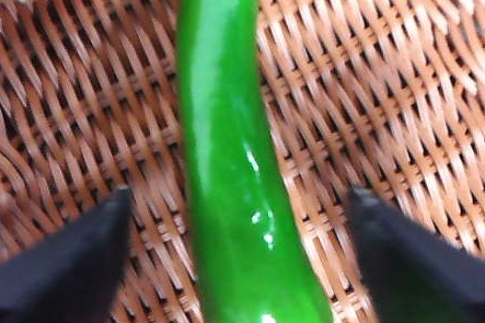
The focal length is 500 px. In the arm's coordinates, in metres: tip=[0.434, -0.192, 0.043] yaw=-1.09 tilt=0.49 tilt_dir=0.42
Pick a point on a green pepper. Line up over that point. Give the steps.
Green pepper: at (233, 157)
Where the gripper would land: (240, 203)
Gap right in the picture ≈ -0.002 m
Gap up in the picture ≈ 0.012 m
Picture right, in the arm's axes = (cos(yaw), sin(yaw)) = (cos(-1.09), sin(-1.09)) = (0.462, -0.887)
Picture up, in the arm's axes = (-sin(yaw), cos(yaw)) = (0.887, 0.462)
Move = gap right × picture right + gap up × picture up = -0.002 × (0.462, -0.887) + 0.012 × (0.887, 0.462) = (0.010, 0.007) m
Goal = tip + move = (0.434, -0.192) + (0.010, 0.007) = (0.444, -0.185) m
Length of the move = √(0.010² + 0.007²) = 0.012 m
Lined up before the move (within 0.02 m)? 0.012 < 0.02, so yes
